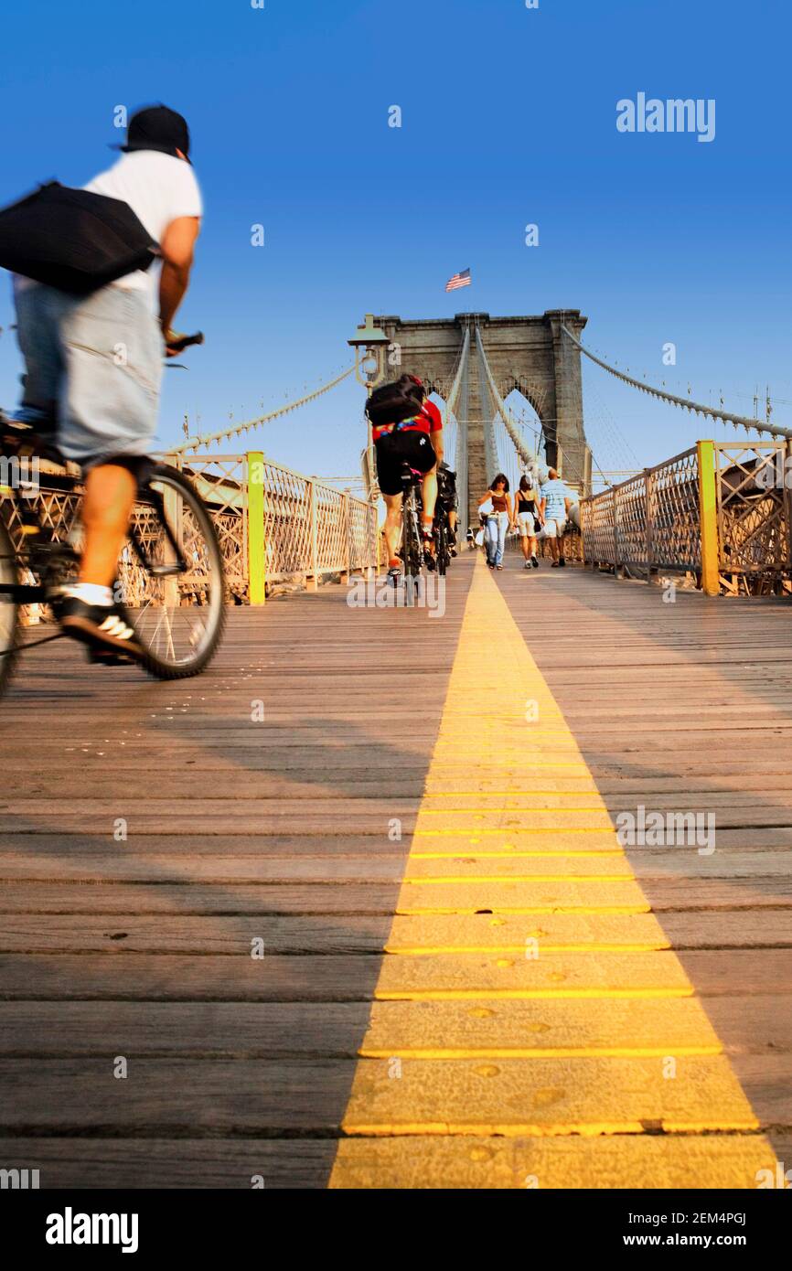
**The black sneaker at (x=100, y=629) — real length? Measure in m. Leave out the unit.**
0.30

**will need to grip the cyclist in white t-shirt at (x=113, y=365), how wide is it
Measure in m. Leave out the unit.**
0.42

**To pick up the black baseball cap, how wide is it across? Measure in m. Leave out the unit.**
0.19

